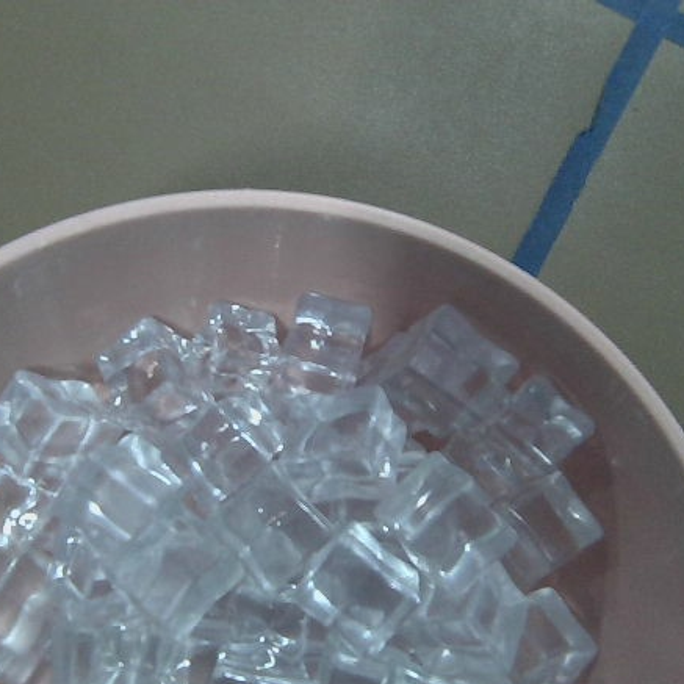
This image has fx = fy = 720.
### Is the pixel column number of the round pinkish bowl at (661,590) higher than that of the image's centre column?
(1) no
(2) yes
(2) yes

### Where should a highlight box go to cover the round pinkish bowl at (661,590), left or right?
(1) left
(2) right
(2) right

